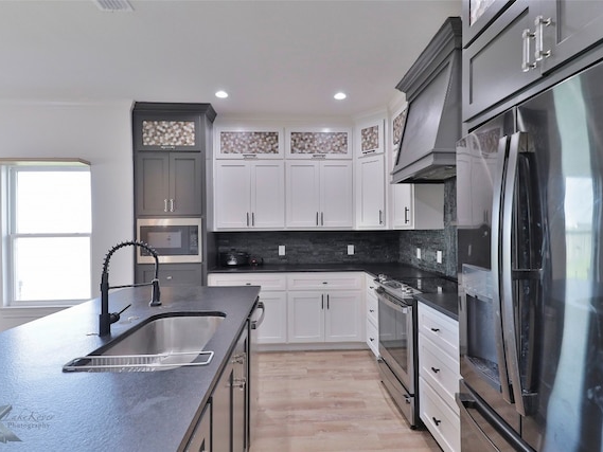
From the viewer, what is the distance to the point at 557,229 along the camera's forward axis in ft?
2.62

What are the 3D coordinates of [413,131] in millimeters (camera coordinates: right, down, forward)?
(872, -732, 2436)

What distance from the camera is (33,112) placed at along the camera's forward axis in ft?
11.3

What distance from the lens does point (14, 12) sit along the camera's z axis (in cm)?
206

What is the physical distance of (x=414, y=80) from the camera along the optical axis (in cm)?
248

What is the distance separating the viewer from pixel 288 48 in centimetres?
240

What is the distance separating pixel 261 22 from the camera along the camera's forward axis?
6.95 ft

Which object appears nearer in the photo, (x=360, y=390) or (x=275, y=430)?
(x=275, y=430)

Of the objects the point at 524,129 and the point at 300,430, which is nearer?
the point at 524,129

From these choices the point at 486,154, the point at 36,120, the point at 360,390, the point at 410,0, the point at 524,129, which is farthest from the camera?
the point at 36,120

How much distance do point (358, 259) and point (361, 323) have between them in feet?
2.87

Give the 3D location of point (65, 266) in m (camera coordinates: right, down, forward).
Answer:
(-2.64, 0.45, 3.60)

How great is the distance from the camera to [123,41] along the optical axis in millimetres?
2356

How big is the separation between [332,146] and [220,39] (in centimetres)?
188

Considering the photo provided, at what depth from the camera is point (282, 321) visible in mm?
3584

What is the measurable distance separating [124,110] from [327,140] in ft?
7.49

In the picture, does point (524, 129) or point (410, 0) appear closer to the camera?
point (524, 129)

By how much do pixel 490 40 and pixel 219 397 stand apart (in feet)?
5.29

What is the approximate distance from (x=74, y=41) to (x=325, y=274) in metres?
3.01

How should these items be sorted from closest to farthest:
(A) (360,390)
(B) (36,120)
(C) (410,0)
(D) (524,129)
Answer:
(D) (524,129), (C) (410,0), (A) (360,390), (B) (36,120)

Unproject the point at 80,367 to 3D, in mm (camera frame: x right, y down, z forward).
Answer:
(-709, 455, 1031)

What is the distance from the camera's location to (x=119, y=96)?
11.0 ft

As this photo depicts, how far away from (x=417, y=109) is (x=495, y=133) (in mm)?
1593
